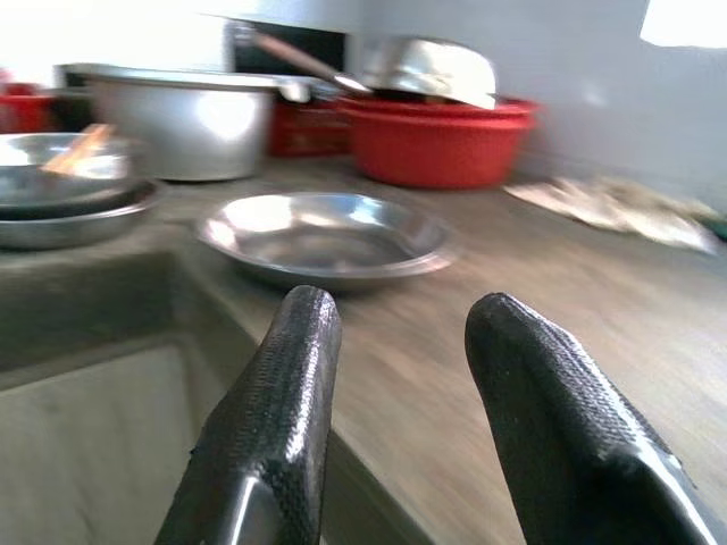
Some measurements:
Q1. Camera distance of the surface at (500,308)?
Options: 0.09 m | 0.17 m
A1. 0.09 m

Q2. Camera distance of the surface at (377,396)?
Options: 0.41 m | 0.21 m | 0.78 m | 1.50 m
A2. 0.21 m

Q3. Camera distance of the surface at (255,94)?
Options: 0.35 m | 0.23 m | 0.54 m | 0.16 m
A3. 0.54 m

